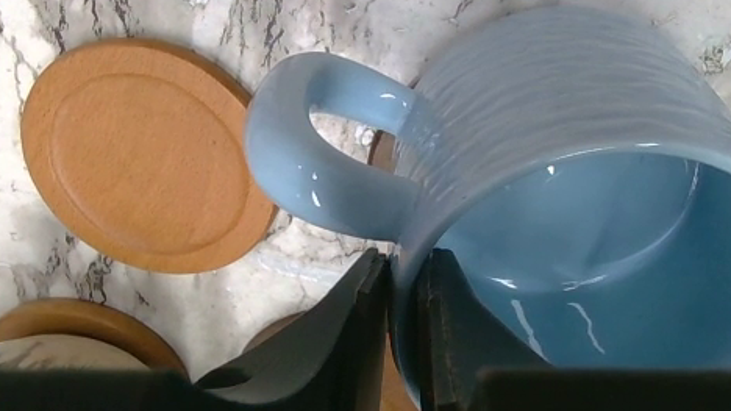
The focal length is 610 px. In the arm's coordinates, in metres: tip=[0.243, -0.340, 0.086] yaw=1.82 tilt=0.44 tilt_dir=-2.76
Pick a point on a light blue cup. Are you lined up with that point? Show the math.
Light blue cup: pixel (611, 214)
Where the gripper would land: (424, 153)
Error right in the image: about 0.059 m
Error up in the image: about -0.008 m
Image right, in the arm's axes = (cos(yaw), sin(yaw)) = (cos(1.82), sin(1.82)) = (-0.247, 0.969)
Image up, in the arm's axes = (-sin(yaw), cos(yaw)) = (-0.969, -0.247)
Move = error right * image right + error up * image up = 0.059 * (-0.247, 0.969) + (-0.008) * (-0.969, -0.247) = (-0.007, 0.059) m
New position = tip + move = (0.243, -0.340) + (-0.007, 0.059) = (0.236, -0.281) m
Distance to move = sqrt((-0.007)^2 + 0.059^2) = 0.059 m
Lined up (within 0.02 m)? 0.059 >= 0.02, so no
